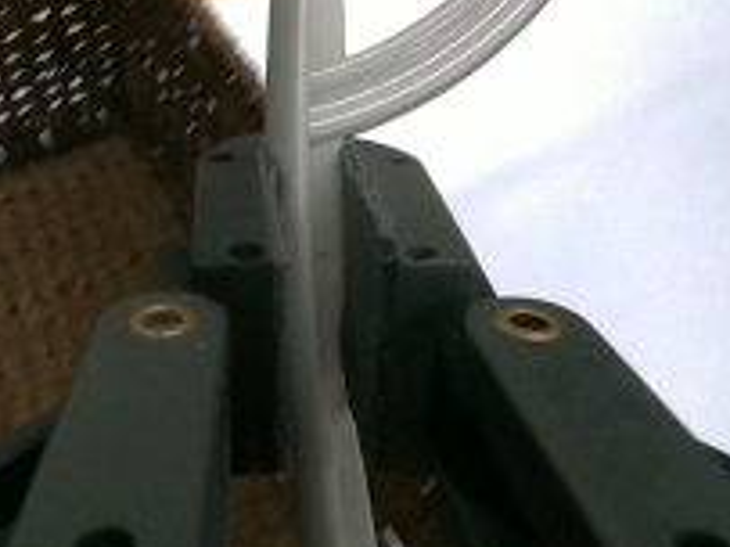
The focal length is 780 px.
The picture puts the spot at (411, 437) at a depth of 9.3 cm.
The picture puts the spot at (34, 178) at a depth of 34.9 cm.
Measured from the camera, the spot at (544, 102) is 47.9 cm away.
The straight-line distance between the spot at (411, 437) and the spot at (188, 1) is 22.4 cm.
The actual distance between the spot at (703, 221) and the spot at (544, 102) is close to 11.0 cm.
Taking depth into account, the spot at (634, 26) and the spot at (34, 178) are 40.3 cm apart.
